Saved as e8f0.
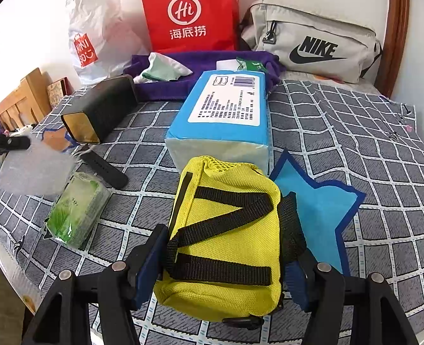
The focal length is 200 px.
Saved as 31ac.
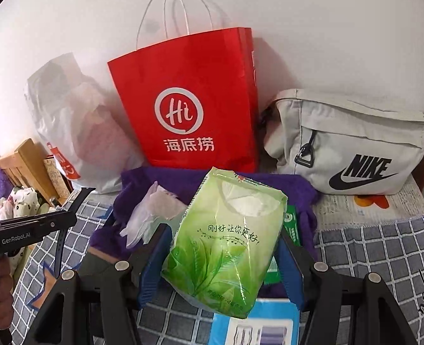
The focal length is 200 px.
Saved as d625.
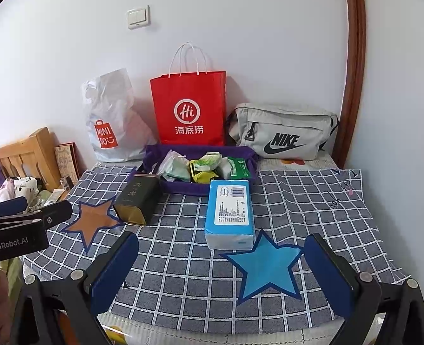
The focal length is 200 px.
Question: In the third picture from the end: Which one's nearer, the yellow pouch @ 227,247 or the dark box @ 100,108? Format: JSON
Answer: {"value": "yellow pouch"}

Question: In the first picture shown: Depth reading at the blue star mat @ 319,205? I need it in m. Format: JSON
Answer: {"value_m": 0.158}

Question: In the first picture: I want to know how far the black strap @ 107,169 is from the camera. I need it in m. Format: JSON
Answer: {"value_m": 0.223}

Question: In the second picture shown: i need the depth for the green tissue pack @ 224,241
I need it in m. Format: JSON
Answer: {"value_m": 0.097}

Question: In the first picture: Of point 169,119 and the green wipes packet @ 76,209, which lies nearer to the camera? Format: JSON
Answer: {"value": "green wipes packet @ 76,209"}

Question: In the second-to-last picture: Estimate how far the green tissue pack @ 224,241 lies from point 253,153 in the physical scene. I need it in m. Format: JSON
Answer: {"value_m": 0.257}

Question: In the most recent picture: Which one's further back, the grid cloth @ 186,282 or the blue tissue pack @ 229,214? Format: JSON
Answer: {"value": "blue tissue pack"}

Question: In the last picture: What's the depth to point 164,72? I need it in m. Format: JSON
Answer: {"value_m": 0.645}

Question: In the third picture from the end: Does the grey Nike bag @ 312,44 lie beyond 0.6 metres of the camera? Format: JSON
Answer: {"value": false}

